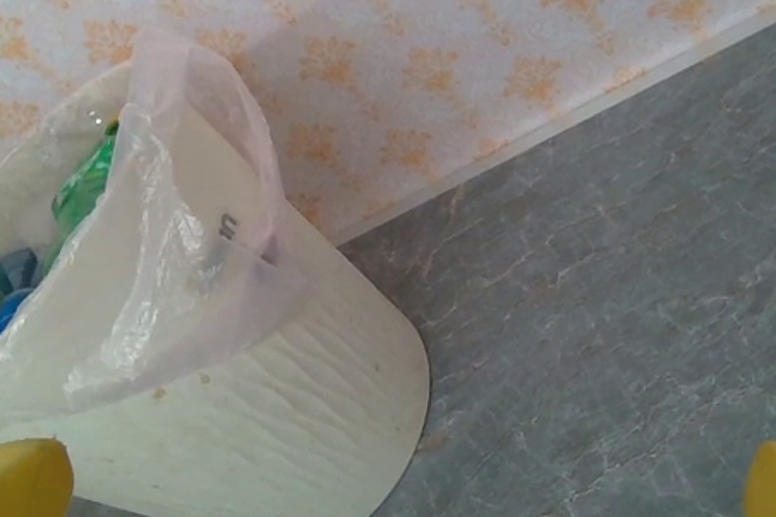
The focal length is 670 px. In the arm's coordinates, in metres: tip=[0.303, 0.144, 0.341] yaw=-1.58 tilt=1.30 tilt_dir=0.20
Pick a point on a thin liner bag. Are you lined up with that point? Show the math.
Thin liner bag: pixel (187, 229)
Where the gripper would land if lowered vertically: below the image
Error right in the image ≈ -0.167 m
Error up in the image ≈ 0.179 m
Image right, in the arm's axes = (cos(yaw), sin(yaw)) = (cos(-1.58), sin(-1.58)) = (-0.009, -1.000)
Image up, in the arm's axes = (-sin(yaw), cos(yaw)) = (1.000, -0.009)
Move = error right · image right + error up · image up = -0.167 · (-0.009, -1.000) + 0.179 · (1.000, -0.009) = (0.181, 0.165) m
Target = tip + move = (0.303, 0.144) + (0.181, 0.165) = (0.484, 0.309) m
Distance to move = √(0.181² + 0.165²) = 0.245 m
Lined up (within 0.02 m)? 0.245 ≥ 0.02, so no
